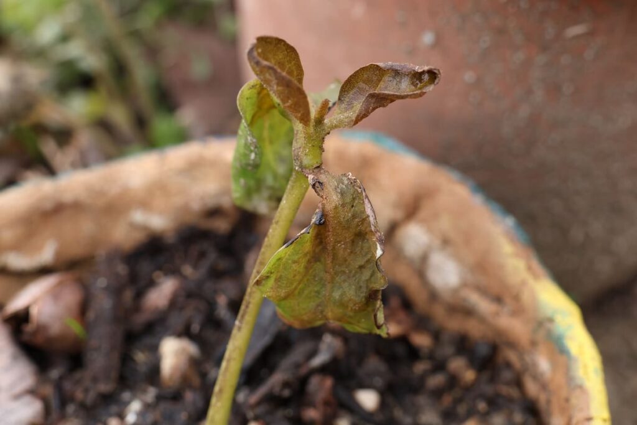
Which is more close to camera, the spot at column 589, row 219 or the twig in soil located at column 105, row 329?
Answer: the twig in soil located at column 105, row 329
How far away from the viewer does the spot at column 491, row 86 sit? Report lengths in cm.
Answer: roughly 26.9 centimetres
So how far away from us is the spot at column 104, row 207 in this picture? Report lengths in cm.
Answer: roughly 27.4 centimetres
